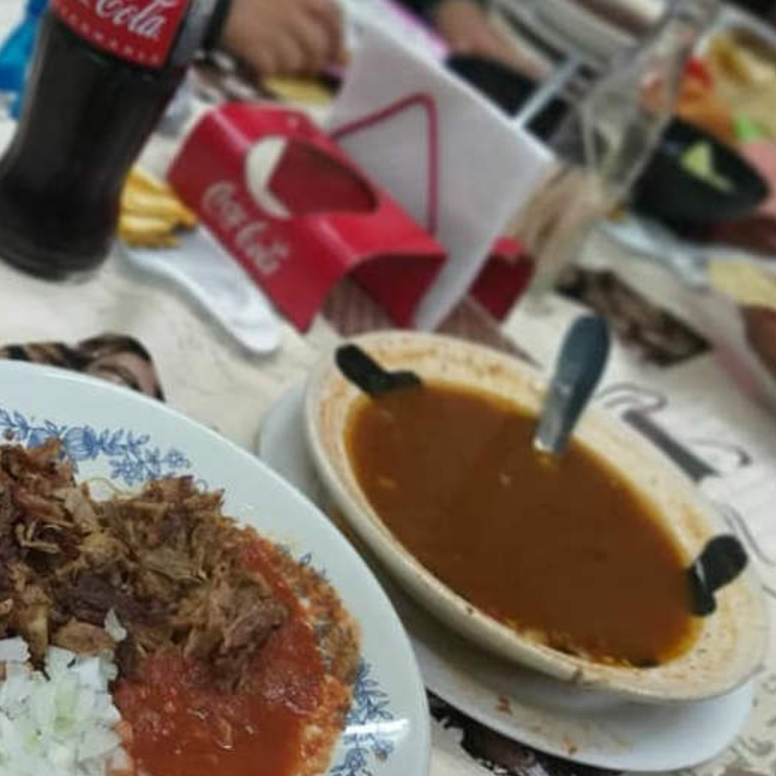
Q: For this image, determine the depth of the black bowl @ 662,167. In mm, please. Answer in JSON.
A: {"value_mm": 794}
Q: Which of the ceramic bowl of soup @ 535,526 and the napkin dispenser @ 301,211 is at the front, depth-wise? Answer in JSON.
A: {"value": "ceramic bowl of soup"}
Q: I need to know: is the white saucer under bowl @ 514,682 over 200 millimetres from the camera? Answer in JSON.
A: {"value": true}
Q: Give me the depth of the surface at 450,770. In mm, please. Answer in JSON.
A: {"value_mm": 414}
Q: Please report the distance between the lens and the surface at 125,743. In mm, please. Answer in JSON.
A: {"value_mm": 358}
Q: What's the camera depth reading for the surface at 508,516? In mm, please. Answer in JSON.
A: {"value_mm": 489}
Q: the depth at the surface at 656,279? In mm, please. Answer in JSON.
A: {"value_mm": 773}
